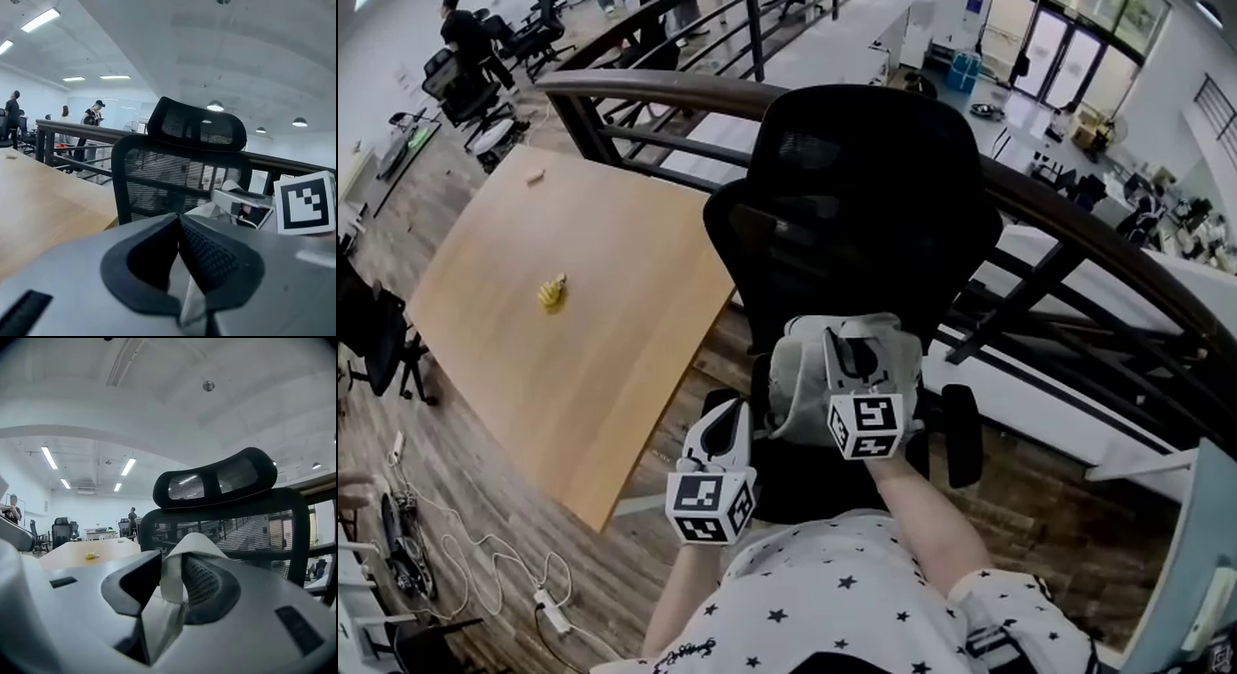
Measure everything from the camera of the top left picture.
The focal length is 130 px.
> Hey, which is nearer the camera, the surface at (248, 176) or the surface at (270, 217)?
surface at (270, 217)
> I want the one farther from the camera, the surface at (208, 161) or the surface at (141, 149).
surface at (208, 161)
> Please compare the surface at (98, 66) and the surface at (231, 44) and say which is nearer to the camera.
surface at (231, 44)
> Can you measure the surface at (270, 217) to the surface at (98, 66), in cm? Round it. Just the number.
594
